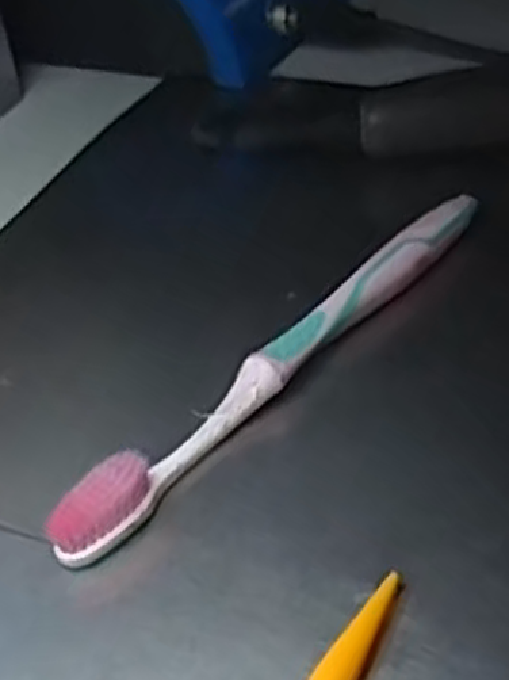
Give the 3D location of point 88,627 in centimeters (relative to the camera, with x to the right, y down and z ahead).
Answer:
(-3.9, 6.8, 23.8)

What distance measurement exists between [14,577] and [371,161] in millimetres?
215

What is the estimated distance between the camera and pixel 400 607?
0.231 meters

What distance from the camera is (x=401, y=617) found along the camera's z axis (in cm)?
22.9

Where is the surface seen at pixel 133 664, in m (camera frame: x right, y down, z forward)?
(-0.028, 0.074, 0.228)

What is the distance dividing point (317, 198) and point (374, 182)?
2.5 cm

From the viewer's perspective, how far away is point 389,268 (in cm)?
31.7

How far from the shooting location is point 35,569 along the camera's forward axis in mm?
254

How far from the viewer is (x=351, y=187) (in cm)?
40.1

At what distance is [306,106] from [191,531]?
26.2 centimetres

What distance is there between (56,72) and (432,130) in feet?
0.709

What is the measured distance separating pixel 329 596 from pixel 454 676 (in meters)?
0.035

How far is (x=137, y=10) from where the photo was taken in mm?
468

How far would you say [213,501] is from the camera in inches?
10.47

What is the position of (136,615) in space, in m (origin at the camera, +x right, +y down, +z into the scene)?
(-0.028, 0.065, 0.239)

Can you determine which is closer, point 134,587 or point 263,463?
point 134,587

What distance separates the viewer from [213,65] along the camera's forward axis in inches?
18.26

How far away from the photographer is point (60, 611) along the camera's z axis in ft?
0.798

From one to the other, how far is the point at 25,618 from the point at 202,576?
44 mm
